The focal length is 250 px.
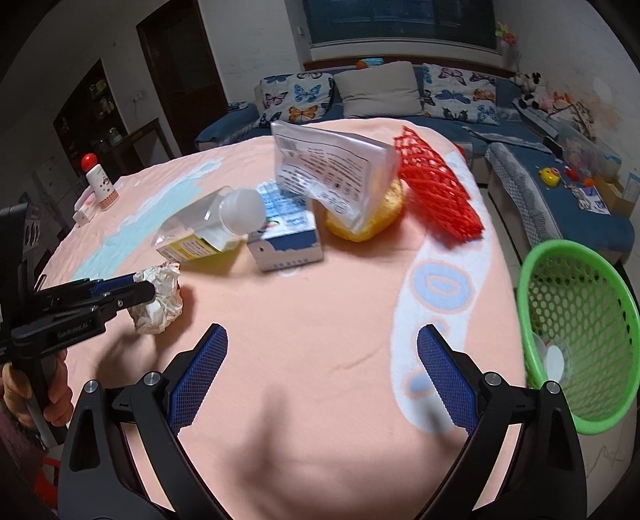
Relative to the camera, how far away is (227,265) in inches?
10.02

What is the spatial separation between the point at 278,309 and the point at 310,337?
41 millimetres

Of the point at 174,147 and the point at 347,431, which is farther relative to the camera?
the point at 174,147

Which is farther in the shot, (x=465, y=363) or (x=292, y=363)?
(x=292, y=363)

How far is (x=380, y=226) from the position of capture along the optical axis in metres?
0.226

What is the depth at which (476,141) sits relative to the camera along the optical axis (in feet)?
3.635

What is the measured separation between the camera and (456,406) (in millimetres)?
66

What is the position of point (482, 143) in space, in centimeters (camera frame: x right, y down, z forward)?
(92.9, -66.1, 109.5)

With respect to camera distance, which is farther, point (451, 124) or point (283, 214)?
point (451, 124)

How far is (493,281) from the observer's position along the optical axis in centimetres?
18.5

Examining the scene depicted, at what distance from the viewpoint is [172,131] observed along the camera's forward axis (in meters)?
2.217

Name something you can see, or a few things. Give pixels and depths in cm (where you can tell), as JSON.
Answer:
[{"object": "wad", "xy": [158, 300], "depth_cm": 18.4}, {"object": "basket", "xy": [576, 344]}]

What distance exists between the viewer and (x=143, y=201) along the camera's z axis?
471 millimetres

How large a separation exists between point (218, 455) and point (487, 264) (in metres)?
0.281

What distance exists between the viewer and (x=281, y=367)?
0.561 feet

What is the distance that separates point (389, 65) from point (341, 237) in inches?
73.20

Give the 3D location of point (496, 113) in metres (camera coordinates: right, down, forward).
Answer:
(1.349, -1.121, 1.298)

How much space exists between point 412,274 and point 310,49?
2.729 metres
